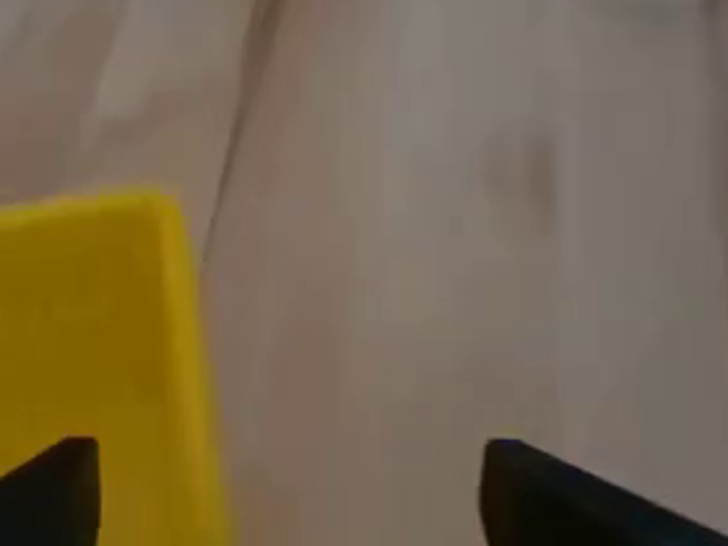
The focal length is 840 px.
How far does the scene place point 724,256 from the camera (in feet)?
0.767

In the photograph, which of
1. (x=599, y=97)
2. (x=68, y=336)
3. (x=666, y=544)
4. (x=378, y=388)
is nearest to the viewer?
(x=666, y=544)

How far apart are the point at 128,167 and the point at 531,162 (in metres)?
0.117

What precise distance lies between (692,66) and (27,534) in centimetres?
25.8

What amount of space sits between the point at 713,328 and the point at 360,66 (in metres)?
0.131

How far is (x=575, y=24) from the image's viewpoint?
29.1cm

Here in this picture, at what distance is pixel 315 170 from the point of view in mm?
246

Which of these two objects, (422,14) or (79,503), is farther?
(422,14)

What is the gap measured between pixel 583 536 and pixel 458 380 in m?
0.121

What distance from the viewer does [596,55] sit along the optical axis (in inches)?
11.09

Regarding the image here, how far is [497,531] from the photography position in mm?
106

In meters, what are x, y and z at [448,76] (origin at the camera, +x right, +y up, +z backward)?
(0.025, 0.061, -0.277)

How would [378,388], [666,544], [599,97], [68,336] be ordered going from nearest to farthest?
[666,544]
[68,336]
[378,388]
[599,97]

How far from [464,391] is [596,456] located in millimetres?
32

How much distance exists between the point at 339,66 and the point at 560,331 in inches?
4.49

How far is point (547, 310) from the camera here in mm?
221

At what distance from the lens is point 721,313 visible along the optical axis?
222mm

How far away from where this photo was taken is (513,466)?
101 mm

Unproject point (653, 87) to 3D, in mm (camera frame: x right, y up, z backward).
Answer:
(85, 55, -273)

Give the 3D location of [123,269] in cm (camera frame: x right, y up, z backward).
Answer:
(-4.5, 0.1, -15.5)

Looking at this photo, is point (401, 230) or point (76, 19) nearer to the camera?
point (401, 230)

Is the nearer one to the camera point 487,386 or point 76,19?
point 487,386

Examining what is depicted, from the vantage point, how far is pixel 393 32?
28.9cm
